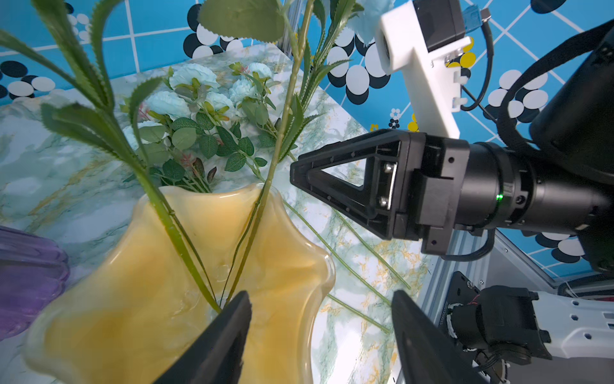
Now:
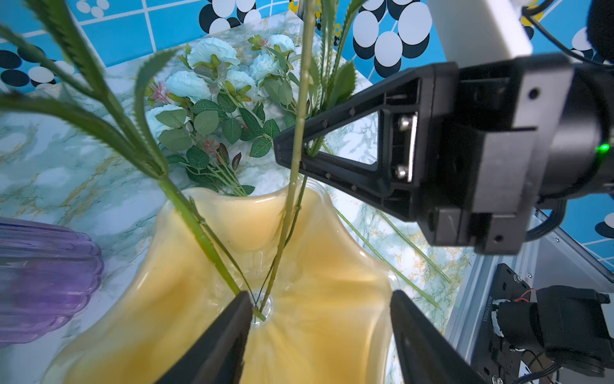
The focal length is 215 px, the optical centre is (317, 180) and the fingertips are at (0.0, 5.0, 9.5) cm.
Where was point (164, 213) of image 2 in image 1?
[139, 206]
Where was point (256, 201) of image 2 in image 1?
[220, 197]
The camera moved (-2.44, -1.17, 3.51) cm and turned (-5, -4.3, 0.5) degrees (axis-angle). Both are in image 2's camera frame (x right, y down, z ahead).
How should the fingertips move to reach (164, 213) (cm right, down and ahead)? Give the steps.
In image 1: (139, 206)
Lens distortion: small
With the camera's turn undone = (139, 206) rotated by (5, 4.3, -0.5) degrees = (166, 188)
Parallax in y = 188 - 213 = -25 px
Pixels from centre = 188 - 180 = 8 px
Depth = (focal length · move down - pixels from centre · move ahead) / parallax = (215 · (-1.17) - 8 · 3.51) / (-25) = (-251.55 - 28.08) / (-25) = -279.63 / (-25) = 11.2 cm
Right of the camera = (x - centre x) · depth / focal length = (164 - 317) · 11.2 / 215 = -8.0 cm
Down from the camera = (y - centre y) · depth / focal length = (213 - 180) · 11.2 / 215 = 1.7 cm
From the fingertips = (right, down, depth) - fingertips = (-8.0, 1.7, 11.2) - (0.0, 5.0, 9.5) = (-8.0, -3.3, 1.7) cm
Between the fingers? no
